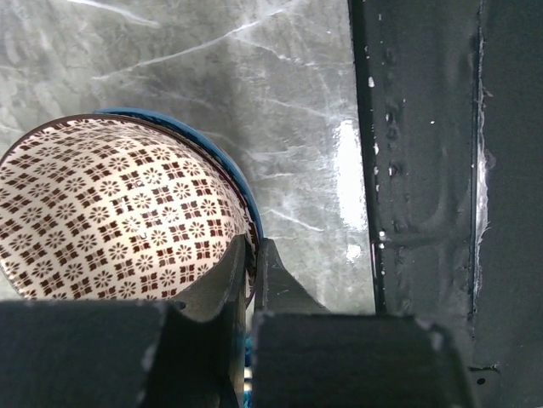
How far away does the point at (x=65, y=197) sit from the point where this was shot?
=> 16 centimeters
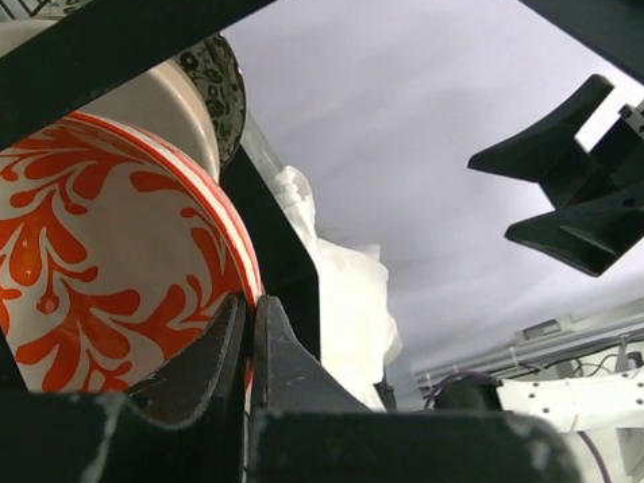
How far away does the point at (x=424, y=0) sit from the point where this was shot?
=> 63 centimeters
